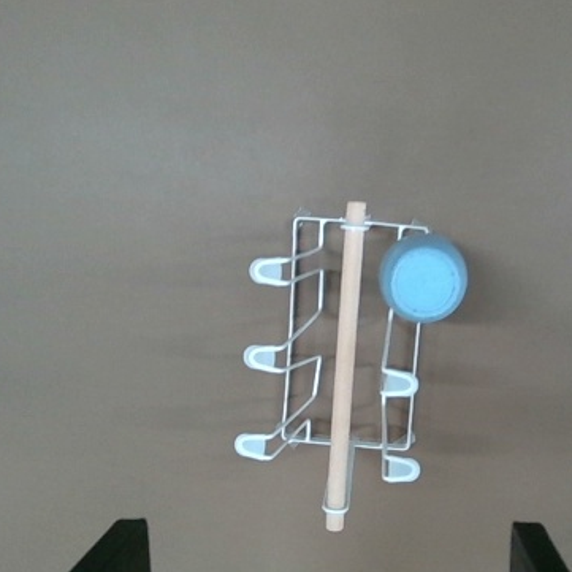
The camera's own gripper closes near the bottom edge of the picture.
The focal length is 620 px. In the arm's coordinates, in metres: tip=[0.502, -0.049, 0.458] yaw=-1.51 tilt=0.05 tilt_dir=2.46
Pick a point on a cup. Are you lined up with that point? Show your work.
Cup: pixel (422, 279)
Where the gripper would land: (372, 332)
Offset right in the picture ≈ 0.042 m
Offset up in the picture ≈ 0.060 m
Picture right, in the arm's axes = (cos(yaw), sin(yaw)) = (cos(-1.51), sin(-1.51)) = (0.061, -0.998)
Picture up, in the arm's axes = (-sin(yaw), cos(yaw)) = (0.998, 0.061)
Move = offset right × picture right + offset up × picture up = 0.042 × (0.061, -0.998) + 0.060 × (0.998, 0.061) = (0.062, -0.038) m
Target = tip + move = (0.502, -0.049) + (0.062, -0.038) = (0.564, -0.087) m
Distance to move = √(0.062² + (-0.038)²) = 0.073 m
Lined up (within 0.02 m)? 0.073 ≥ 0.02, so no
